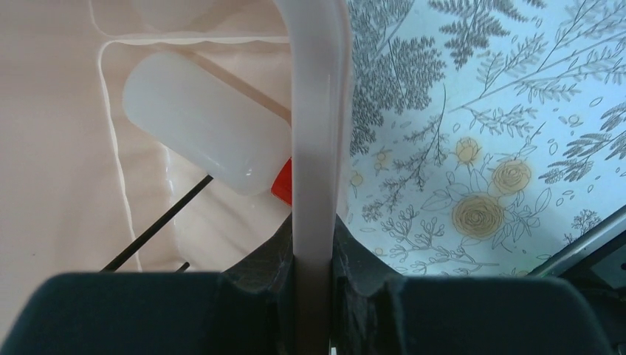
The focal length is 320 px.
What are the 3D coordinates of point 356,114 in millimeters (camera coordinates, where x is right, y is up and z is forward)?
(34, 56, 270)

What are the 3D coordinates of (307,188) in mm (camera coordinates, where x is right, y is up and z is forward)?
(-2, -2, 87)

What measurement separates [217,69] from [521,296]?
23.7cm

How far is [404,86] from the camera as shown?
0.26 meters

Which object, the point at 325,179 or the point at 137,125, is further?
the point at 137,125

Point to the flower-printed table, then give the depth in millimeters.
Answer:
(479, 148), 251 millimeters

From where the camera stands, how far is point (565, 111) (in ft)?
0.75

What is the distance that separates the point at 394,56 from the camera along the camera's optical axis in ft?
0.82

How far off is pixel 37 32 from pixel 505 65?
306 mm

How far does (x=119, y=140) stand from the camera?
248 mm

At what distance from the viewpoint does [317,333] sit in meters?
0.10

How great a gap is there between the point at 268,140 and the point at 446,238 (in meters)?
0.17

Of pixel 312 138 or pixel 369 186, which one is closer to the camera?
pixel 312 138

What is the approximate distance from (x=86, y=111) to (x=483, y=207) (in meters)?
0.31

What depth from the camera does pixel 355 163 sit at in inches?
11.06

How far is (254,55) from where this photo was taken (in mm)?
220

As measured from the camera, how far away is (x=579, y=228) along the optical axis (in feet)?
0.80

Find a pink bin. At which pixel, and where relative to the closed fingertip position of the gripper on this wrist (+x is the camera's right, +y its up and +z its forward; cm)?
[319, 110], offset (0.2, 3.6, -7.0)

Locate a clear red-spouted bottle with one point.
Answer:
[203, 137]
